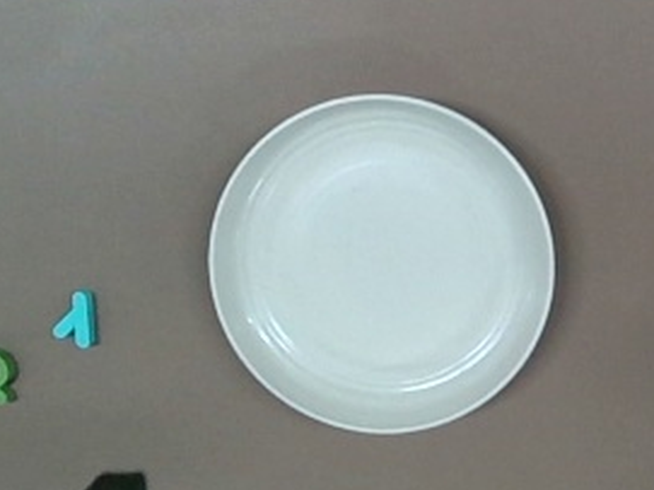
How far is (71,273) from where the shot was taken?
60.6 centimetres

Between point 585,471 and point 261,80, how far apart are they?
0.306 m

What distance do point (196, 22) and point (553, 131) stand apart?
21.8cm

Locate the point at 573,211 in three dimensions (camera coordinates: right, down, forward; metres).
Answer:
(0.144, -0.019, 0.533)

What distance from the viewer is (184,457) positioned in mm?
617

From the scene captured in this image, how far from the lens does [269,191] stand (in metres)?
0.560

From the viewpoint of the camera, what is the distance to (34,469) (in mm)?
639

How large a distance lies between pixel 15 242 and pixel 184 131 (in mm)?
127

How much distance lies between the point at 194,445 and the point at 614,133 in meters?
0.321

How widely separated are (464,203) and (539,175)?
0.047m

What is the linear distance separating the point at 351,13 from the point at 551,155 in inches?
5.61

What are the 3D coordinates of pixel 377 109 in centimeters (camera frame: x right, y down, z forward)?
(2.9, -7.7, 52.9)

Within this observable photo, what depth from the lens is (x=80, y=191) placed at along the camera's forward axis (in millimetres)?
593

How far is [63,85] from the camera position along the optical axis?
0.582m

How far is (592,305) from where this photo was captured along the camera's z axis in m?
0.543

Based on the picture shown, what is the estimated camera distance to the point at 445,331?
56.0 cm

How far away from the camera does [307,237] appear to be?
22.25 inches

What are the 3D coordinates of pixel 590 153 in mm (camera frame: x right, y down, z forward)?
(152, -53, 524)

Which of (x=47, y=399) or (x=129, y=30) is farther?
(x=47, y=399)
